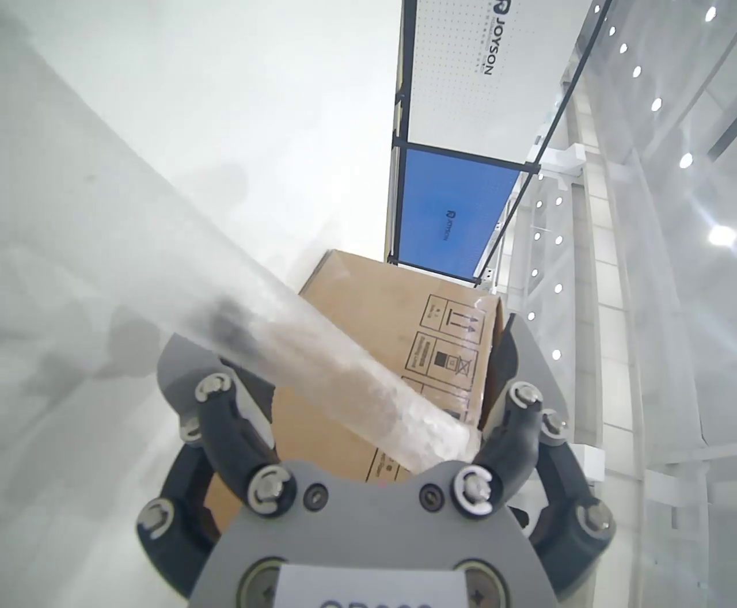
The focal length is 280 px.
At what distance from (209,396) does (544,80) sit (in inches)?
92.40

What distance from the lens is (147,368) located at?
0.125m

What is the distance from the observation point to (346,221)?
0.994 feet

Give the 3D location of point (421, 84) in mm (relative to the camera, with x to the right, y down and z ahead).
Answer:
(336, -1565, 1896)

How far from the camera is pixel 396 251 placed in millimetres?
3166

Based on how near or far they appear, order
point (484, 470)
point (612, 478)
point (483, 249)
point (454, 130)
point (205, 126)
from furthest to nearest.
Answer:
point (612, 478), point (483, 249), point (454, 130), point (205, 126), point (484, 470)

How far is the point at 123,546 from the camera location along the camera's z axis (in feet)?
0.432

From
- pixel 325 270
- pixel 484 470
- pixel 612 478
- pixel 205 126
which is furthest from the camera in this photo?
pixel 612 478

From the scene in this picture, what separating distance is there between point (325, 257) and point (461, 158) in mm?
2324

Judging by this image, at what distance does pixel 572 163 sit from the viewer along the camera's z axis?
5289mm

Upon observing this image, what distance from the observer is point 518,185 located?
216.1 cm

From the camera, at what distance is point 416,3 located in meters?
1.575

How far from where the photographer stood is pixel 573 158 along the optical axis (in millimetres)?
5281

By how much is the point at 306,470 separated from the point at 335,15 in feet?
0.868

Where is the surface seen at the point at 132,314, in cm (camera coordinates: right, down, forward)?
(-10.3, 0.4, 11.2)

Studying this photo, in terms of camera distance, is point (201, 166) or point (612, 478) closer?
point (201, 166)

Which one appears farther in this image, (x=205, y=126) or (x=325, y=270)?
(x=325, y=270)

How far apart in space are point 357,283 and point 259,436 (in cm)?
17.6

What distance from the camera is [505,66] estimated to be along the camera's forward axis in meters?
1.623

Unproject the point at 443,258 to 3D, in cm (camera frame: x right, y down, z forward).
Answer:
(74.7, -49.9, 297.4)

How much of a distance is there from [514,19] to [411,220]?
1.612m

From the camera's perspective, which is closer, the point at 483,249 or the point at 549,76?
the point at 549,76

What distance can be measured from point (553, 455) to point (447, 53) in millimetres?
2374
